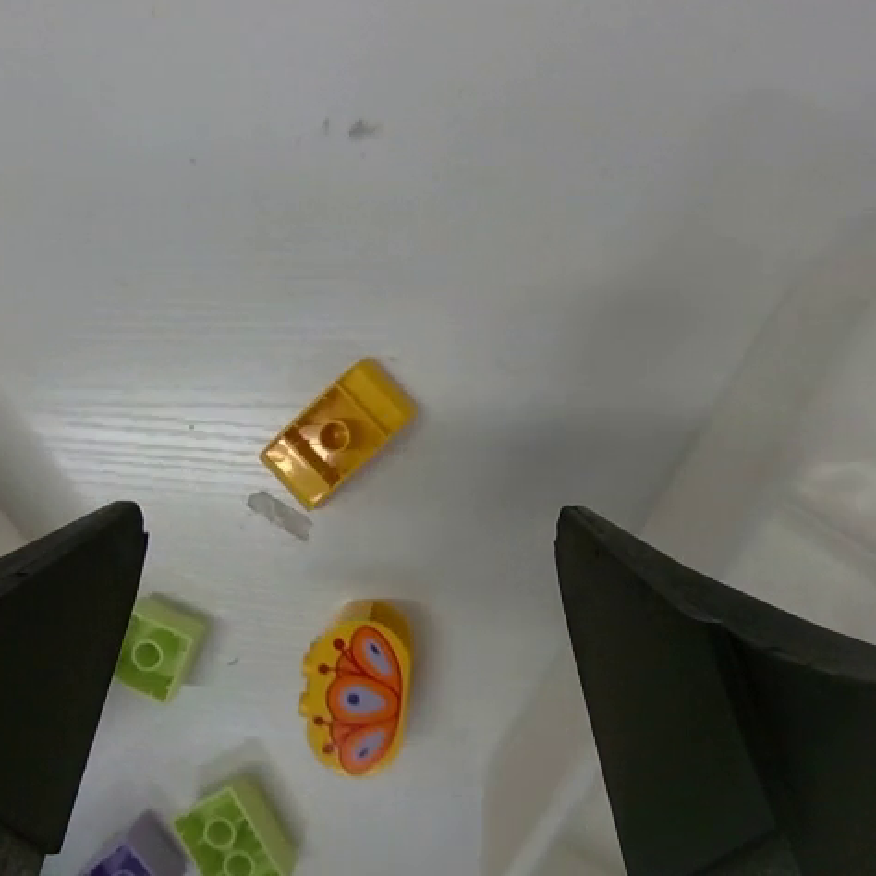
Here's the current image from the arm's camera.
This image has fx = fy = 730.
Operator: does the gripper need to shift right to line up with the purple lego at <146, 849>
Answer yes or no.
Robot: no
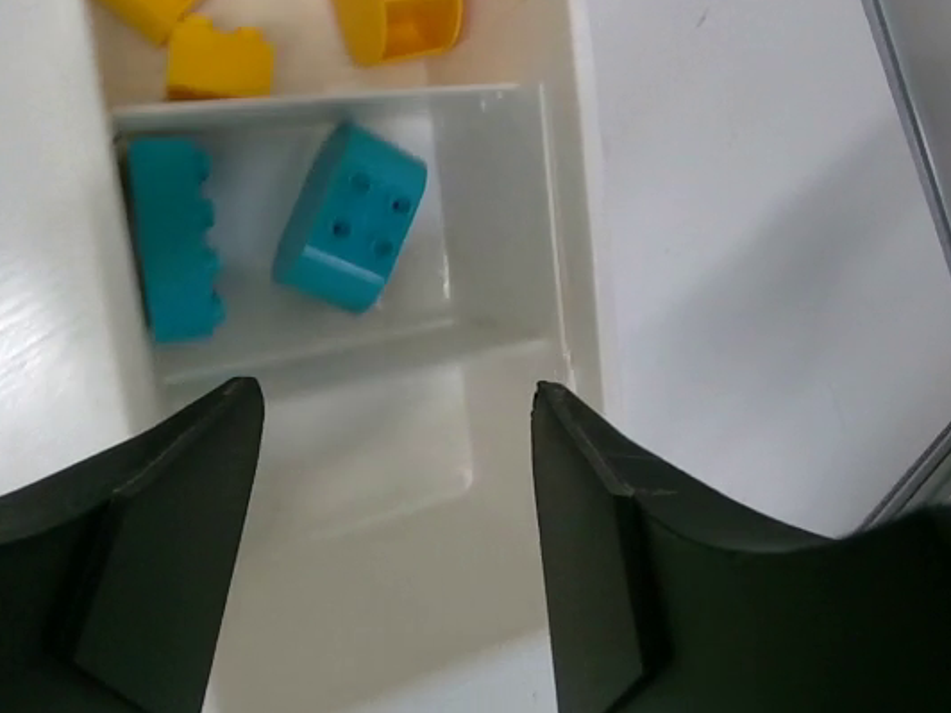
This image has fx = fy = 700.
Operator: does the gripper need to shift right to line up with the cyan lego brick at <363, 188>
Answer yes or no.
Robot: no
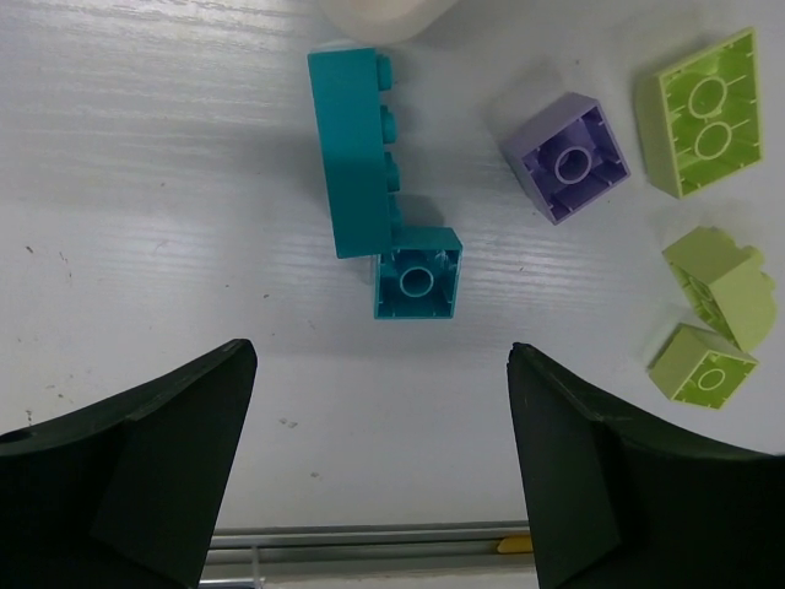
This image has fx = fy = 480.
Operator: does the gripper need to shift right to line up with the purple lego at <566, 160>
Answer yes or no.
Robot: yes
